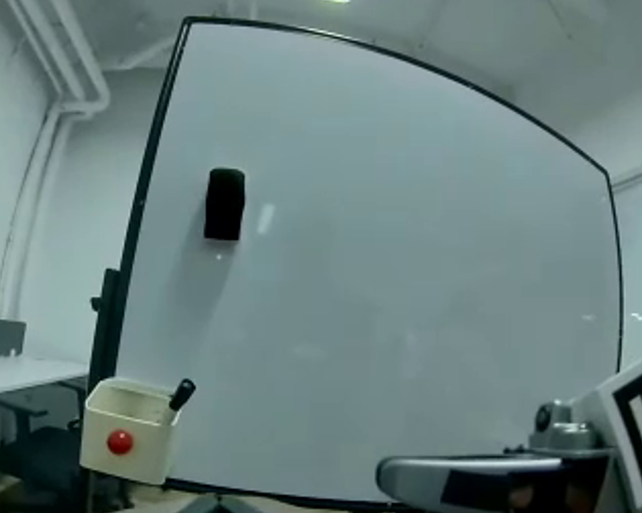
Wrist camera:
the point at (190,334) camera range (millimeters): 406
the point at (56,279) z distance from camera (millimeters): 1668
lens-to-point at (119,463) distance (millimeters): 246
the point at (9,314) camera range (millimeters): 1385
